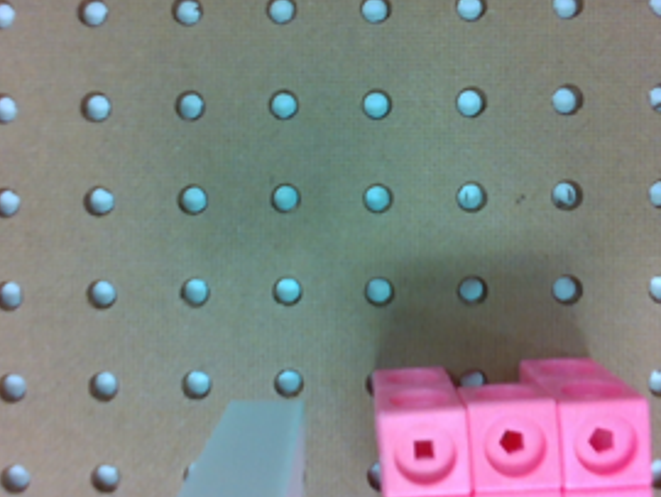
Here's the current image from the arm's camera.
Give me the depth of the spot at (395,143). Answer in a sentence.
In this image, the depth of the spot at (395,143) is roughly 8 inches.
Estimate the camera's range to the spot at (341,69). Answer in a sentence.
Relative to the camera, the spot at (341,69) sits at a depth of 8 inches.
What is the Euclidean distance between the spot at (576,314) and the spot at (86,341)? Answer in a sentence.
Going straight from the spot at (576,314) to the spot at (86,341) covers 5 inches.
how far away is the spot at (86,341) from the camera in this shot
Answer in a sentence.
The camera is separated from the spot at (86,341) by 8 inches.
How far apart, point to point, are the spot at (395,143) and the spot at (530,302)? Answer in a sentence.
The segment joining the spot at (395,143) and the spot at (530,302) has a length of 2 inches.
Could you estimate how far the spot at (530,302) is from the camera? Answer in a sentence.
In this image, the depth of the spot at (530,302) is roughly 8 inches.
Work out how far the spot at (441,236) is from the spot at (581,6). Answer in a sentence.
A string stretched from the spot at (441,236) to the spot at (581,6) would measure 3 inches.
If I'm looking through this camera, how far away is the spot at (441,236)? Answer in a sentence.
From where the picture was taken, the spot at (441,236) is about 8 inches away.
